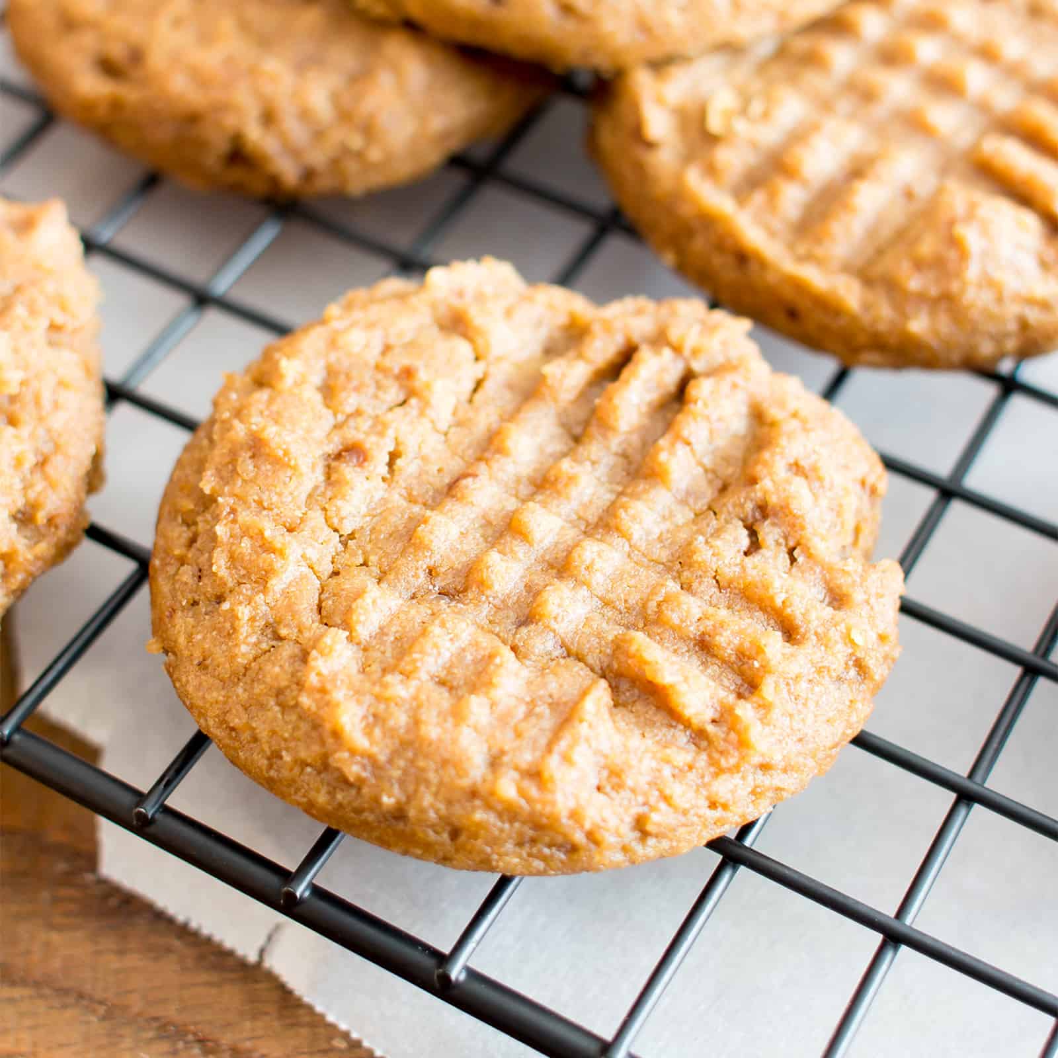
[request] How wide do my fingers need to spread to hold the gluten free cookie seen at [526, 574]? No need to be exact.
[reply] The true width of the gluten free cookie seen at [526, 574] is 63 millimetres.
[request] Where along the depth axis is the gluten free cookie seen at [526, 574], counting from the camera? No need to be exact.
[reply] The gluten free cookie seen at [526, 574] appears at a camera distance of 163 millimetres.
